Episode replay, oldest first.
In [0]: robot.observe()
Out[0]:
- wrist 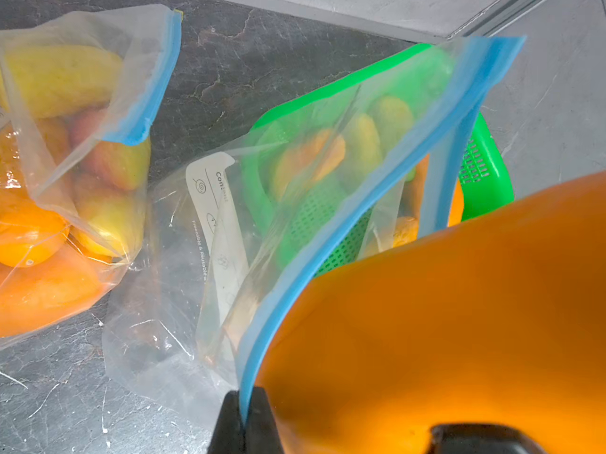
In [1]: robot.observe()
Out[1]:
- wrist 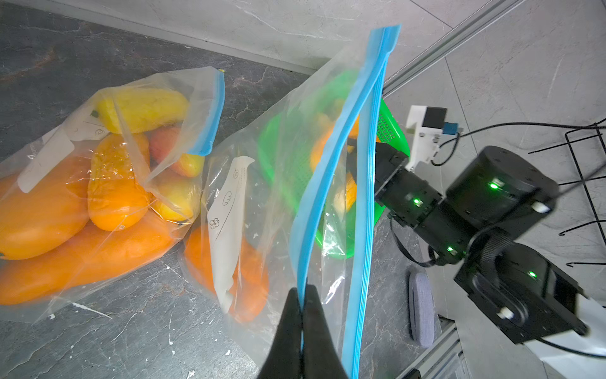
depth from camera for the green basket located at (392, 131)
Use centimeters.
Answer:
Roughly 53.6 centimetres.
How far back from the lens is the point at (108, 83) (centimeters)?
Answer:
32.7 centimetres from the camera.
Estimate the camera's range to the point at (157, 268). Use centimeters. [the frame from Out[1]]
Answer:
Around 30.8 centimetres.
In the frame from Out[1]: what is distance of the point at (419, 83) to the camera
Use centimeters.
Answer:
68.6 centimetres or so.
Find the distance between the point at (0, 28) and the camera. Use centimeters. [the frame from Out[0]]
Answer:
It's about 27.2 centimetres away.
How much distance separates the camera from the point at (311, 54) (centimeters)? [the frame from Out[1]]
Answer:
Roughly 54.4 centimetres.
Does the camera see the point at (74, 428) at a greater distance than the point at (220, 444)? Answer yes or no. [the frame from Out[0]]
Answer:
yes
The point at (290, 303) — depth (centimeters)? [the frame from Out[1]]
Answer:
Close to 8.1 centimetres.
